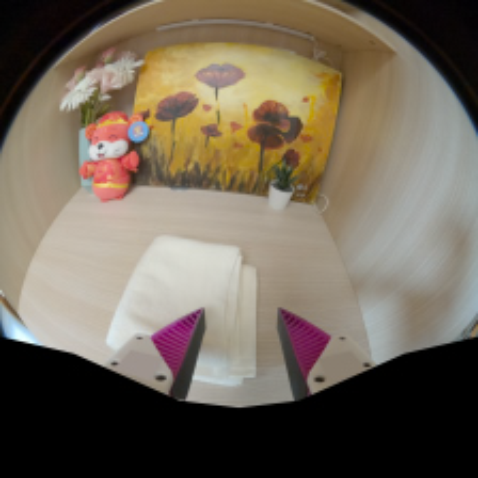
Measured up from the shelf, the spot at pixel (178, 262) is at 49 millimetres.
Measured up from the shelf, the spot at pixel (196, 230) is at 0 millimetres.
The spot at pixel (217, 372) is 15 millimetres above the shelf.
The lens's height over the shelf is 249 millimetres.
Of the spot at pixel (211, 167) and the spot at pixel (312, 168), the spot at pixel (211, 167) is lower.
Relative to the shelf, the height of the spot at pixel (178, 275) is 48 millimetres.
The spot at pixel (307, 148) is 146 millimetres above the shelf.
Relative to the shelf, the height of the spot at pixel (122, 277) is 0 millimetres.
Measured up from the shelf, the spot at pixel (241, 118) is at 186 millimetres.
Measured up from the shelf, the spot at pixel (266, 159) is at 98 millimetres.
